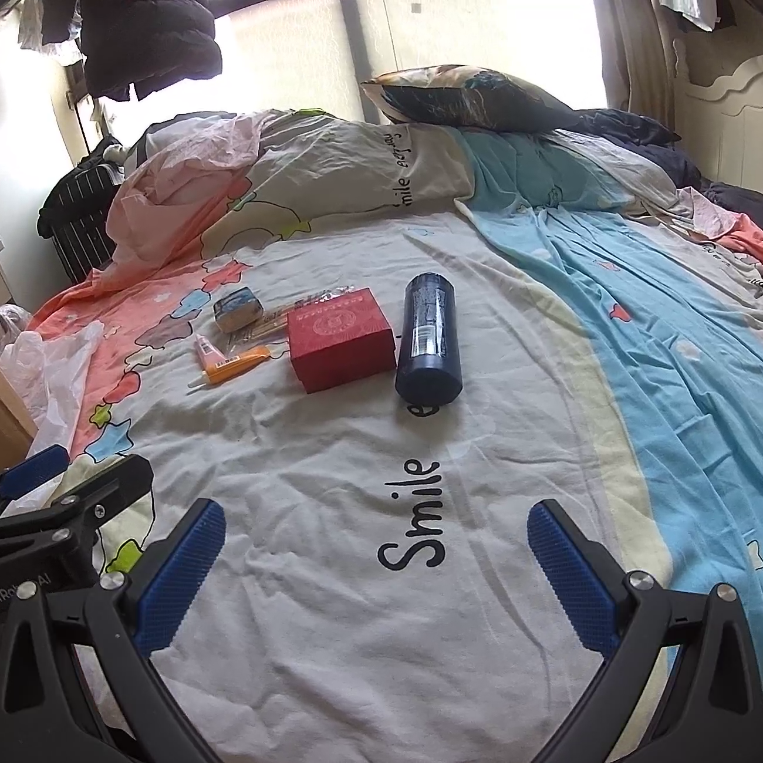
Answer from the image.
How far off is the red box from whoever took this picture? In metres, please. Answer in JSON.

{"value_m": 0.236}

Please work out how wide the red box is. In metres, please. Answer in JSON.

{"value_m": 0.070}

The dark pillow is how far from the camera? In metres, please. Answer in JSON.

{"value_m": 0.458}

Who's closer to the camera, the dark blue bottle or the orange tube? Answer in JSON.

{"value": "dark blue bottle"}

How far off is the tissue pack at (238, 311) from the red box at (341, 347)? In metres, please. Answer in JSON.

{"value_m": 0.146}

